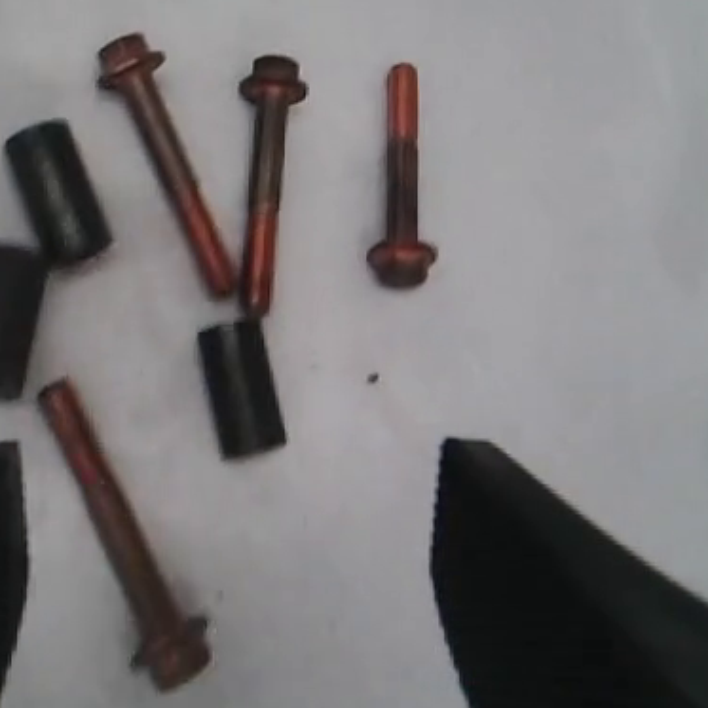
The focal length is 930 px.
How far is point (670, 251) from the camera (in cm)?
29.2
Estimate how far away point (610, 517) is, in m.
0.259
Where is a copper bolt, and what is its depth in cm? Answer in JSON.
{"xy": [173, 652], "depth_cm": 19.5}
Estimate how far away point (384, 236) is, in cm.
25.4
